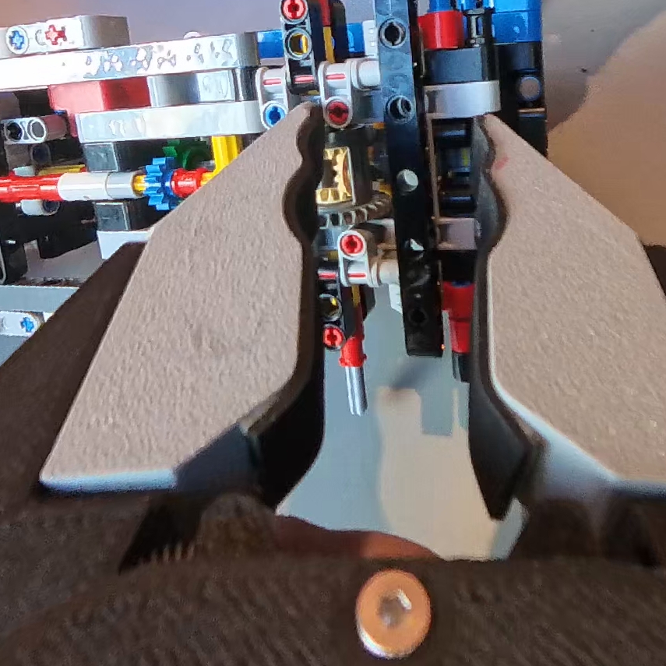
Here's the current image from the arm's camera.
The depth of the spot at pixel (x=530, y=529) is 6 cm.
As far as I can tell, the spot at pixel (x=535, y=431) is 7 cm from the camera.
In the depth comparison of the spot at pixel (x=464, y=2) and the spot at pixel (x=348, y=471), the closer one is the spot at pixel (x=464, y=2).
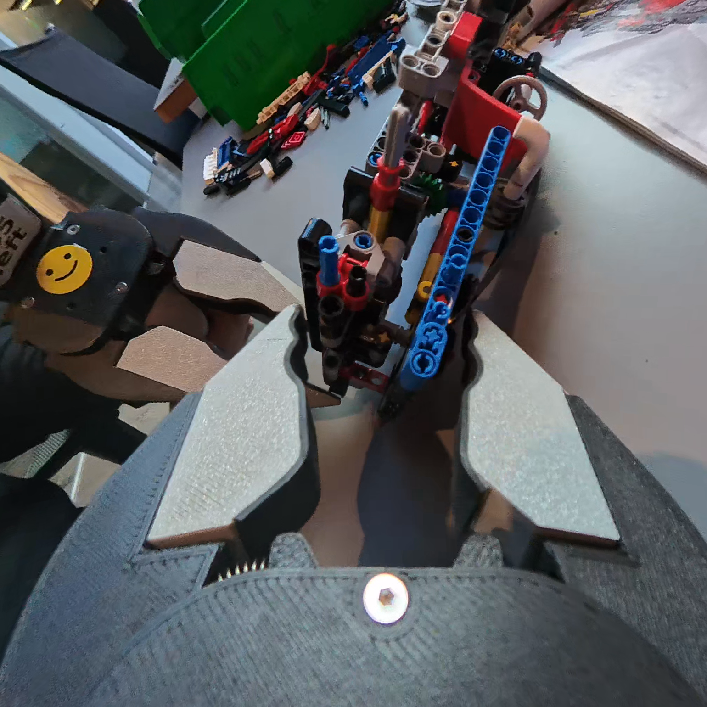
The depth of the spot at pixel (x=619, y=21) is 20 cm.
As far as I can tell, the spot at pixel (x=27, y=406) is 33 cm from the camera.
In the depth comparison of the spot at pixel (x=322, y=420) and the spot at pixel (x=150, y=54), the closer one is the spot at pixel (x=322, y=420).
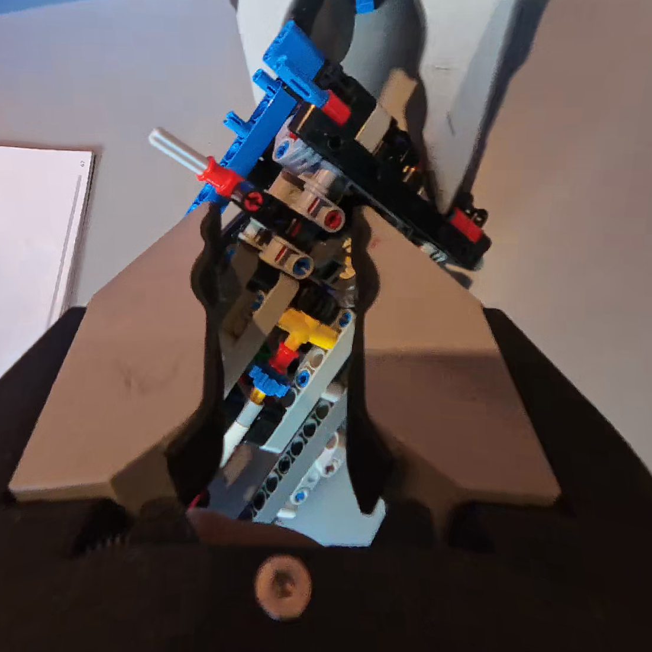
The depth of the spot at pixel (x=308, y=555) is 6 cm.
As far as I can tell, the spot at pixel (x=479, y=332) is 9 cm from the camera.
In the depth comparison of the spot at pixel (x=225, y=613) and the spot at pixel (x=551, y=14), the closer one is the spot at pixel (x=225, y=613).
